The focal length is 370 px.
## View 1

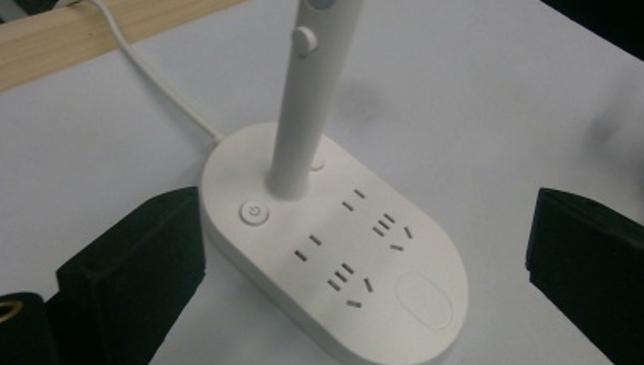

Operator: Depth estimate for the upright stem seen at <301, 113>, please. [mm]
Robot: I'd say 157 mm.
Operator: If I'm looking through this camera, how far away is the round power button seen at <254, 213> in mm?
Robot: I'd estimate 206 mm.
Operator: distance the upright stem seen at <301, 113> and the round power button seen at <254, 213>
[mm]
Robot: Straight line: 74 mm.
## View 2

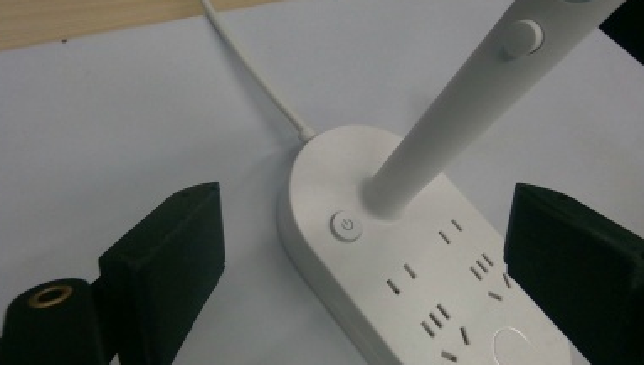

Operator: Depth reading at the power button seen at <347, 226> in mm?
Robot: Maybe 176 mm.
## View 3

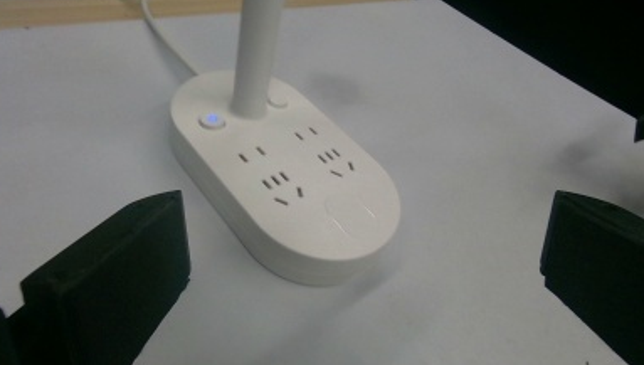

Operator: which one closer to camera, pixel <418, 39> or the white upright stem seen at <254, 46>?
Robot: Looks like the white upright stem seen at <254, 46>.
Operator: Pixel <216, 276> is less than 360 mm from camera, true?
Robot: Yes
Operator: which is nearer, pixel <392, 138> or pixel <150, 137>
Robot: Pixel <150, 137> is closer.
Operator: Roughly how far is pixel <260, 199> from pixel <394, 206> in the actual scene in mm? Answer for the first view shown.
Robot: It comes to 84 mm.
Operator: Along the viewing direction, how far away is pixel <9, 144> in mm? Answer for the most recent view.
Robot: Roughly 223 mm from the viewpoint.
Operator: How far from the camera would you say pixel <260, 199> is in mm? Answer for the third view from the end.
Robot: I'd say 213 mm.
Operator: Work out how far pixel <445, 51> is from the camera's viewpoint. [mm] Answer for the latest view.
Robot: Depth: 472 mm.
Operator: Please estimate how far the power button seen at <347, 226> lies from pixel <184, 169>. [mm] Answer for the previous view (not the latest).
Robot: Close to 95 mm.
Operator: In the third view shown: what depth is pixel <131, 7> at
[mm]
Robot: 388 mm from the camera.
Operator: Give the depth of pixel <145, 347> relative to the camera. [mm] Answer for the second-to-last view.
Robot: That's 67 mm.
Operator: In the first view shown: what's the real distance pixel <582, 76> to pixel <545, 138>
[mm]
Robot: They're about 139 mm apart.
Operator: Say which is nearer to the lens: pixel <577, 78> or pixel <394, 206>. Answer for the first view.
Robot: Pixel <394, 206> is closer.
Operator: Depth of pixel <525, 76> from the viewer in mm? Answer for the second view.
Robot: I'd say 105 mm.
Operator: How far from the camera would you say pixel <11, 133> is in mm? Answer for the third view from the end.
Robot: 234 mm from the camera.
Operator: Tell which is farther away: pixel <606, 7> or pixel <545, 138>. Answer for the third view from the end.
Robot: Pixel <606, 7> is farther.
